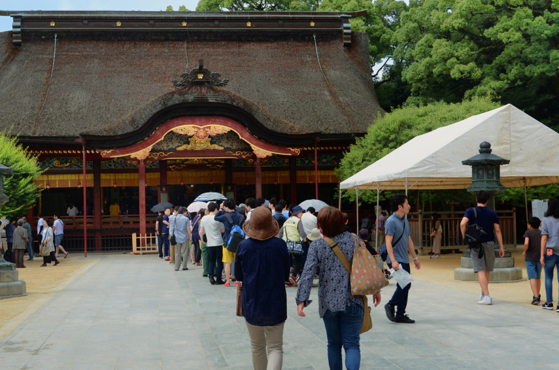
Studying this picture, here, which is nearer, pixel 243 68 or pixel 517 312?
pixel 517 312

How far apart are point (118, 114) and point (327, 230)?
20.0m

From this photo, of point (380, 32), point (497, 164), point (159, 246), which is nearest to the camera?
point (497, 164)

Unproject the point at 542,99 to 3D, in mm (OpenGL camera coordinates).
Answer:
(11895, 3851, -27642)

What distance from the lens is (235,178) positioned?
2445 centimetres

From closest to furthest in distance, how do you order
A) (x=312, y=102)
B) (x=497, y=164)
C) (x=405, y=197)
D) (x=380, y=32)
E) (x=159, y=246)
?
(x=405, y=197) → (x=497, y=164) → (x=159, y=246) → (x=312, y=102) → (x=380, y=32)

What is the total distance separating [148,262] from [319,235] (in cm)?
892

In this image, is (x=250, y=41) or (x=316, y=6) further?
(x=316, y=6)

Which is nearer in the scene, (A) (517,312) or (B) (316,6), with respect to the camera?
(A) (517,312)

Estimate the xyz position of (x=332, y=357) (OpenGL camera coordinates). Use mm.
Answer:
(419, -1369, -4841)

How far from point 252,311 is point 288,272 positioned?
0.46 m

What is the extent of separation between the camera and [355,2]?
106 ft

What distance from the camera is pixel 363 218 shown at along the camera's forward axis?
81.4 ft

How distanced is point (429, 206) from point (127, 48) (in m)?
14.6

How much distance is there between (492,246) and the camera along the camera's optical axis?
8.76 metres

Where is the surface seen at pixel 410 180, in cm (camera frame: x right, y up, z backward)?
(337, 11, -1578)

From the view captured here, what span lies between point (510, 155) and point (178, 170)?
47.3 ft

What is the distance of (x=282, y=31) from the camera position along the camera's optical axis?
27.6 metres

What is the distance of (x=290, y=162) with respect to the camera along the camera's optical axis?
2420 centimetres

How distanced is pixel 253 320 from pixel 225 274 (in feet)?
24.0

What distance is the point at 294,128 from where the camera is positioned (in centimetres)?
2140

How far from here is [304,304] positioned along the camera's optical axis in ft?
15.9

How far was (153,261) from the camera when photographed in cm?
1803
